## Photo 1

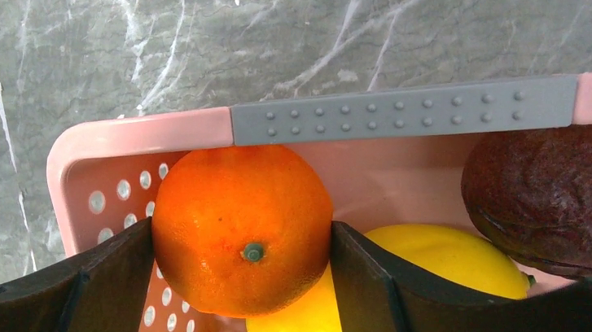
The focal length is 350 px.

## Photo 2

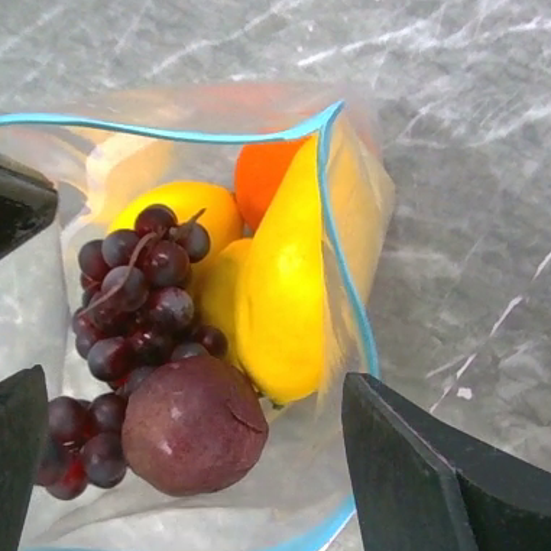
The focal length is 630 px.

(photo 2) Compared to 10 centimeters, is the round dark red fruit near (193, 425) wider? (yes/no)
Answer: No
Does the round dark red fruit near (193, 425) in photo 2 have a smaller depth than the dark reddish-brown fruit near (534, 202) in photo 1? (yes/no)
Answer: No
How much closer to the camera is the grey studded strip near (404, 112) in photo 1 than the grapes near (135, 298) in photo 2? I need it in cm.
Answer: 18.5
